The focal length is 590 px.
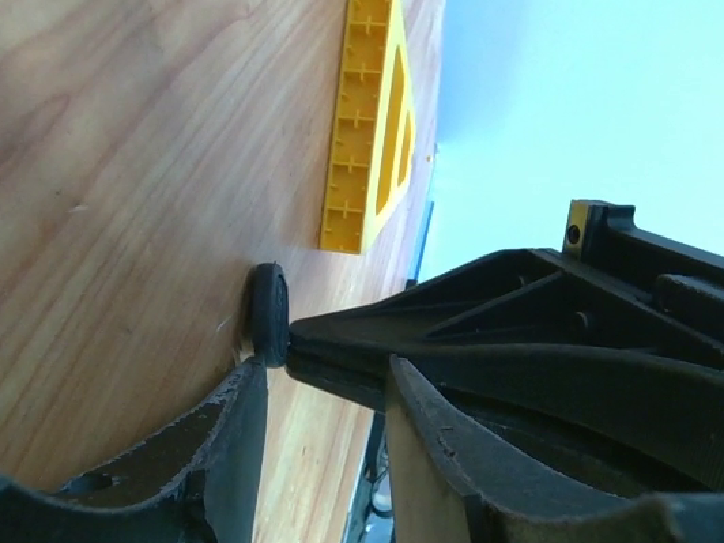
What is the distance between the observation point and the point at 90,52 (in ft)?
0.256

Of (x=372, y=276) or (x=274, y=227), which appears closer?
(x=274, y=227)

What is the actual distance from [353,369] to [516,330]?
0.048 m

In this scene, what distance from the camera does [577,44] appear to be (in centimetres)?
59.9

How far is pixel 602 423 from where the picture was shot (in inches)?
5.15

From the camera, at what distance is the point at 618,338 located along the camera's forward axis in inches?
5.87

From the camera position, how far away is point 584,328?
0.157m

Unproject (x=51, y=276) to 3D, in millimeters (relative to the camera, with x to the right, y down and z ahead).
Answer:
(-41, 1, 76)

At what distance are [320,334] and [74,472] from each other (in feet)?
0.280

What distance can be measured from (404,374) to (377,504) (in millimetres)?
427

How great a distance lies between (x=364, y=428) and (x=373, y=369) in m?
0.275

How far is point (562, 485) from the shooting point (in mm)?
74

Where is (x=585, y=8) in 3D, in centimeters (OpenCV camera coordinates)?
(20.9, -24.7, 57.2)

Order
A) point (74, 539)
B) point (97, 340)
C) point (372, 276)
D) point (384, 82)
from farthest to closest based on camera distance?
point (372, 276), point (384, 82), point (97, 340), point (74, 539)

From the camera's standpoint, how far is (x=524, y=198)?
0.752m

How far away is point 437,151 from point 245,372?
2.071 ft

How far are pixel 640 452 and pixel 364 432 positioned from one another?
307 mm

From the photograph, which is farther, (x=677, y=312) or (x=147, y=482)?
(x=677, y=312)

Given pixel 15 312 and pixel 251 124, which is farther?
pixel 251 124

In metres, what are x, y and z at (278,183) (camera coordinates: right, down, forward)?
(-0.023, -0.024, 0.161)

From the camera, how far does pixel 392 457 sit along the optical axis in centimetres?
12.7

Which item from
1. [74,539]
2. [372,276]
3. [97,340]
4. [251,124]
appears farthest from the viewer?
[372,276]

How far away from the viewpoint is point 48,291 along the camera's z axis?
0.247ft
